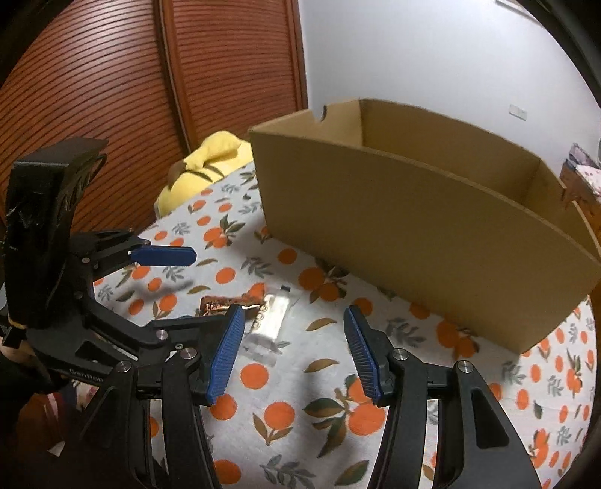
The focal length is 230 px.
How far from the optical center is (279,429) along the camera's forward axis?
4.81 inches

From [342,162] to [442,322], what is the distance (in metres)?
0.157

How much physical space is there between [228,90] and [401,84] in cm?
152.4

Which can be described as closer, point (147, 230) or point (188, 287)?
point (188, 287)

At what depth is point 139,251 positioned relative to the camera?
0.158m

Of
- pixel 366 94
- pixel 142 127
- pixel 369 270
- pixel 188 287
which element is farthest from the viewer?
pixel 366 94

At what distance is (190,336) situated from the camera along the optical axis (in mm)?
118

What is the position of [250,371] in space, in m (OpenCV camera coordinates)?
(-0.033, 0.092, 0.156)

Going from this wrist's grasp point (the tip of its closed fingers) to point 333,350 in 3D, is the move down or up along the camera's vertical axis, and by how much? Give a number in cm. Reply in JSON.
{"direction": "down", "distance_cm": 4.1}

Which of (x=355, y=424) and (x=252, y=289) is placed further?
(x=252, y=289)

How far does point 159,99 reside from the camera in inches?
21.94

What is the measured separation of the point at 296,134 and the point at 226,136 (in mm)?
491

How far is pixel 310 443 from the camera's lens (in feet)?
0.372

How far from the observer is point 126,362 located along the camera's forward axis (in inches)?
2.46

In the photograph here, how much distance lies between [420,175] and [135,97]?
0.811 m

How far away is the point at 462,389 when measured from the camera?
5.1cm

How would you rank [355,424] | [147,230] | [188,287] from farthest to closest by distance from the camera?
[147,230]
[188,287]
[355,424]

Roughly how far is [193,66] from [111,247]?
30.61 inches

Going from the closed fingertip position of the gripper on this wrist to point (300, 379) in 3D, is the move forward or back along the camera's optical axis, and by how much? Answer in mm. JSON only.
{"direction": "forward", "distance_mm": 20}

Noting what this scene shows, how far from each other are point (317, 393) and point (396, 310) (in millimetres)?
97

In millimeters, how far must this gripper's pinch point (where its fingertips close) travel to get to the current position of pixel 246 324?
75

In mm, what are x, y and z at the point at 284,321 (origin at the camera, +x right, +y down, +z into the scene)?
(-8, 59, 185)

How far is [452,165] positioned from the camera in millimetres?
268

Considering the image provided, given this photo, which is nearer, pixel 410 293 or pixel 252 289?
pixel 410 293

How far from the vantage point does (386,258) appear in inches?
6.76

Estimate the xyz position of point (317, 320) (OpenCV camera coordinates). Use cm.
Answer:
(1.9, 5.8, 18.4)

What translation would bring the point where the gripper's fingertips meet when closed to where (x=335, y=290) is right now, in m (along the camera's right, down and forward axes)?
(0.036, 0.000, 0.075)
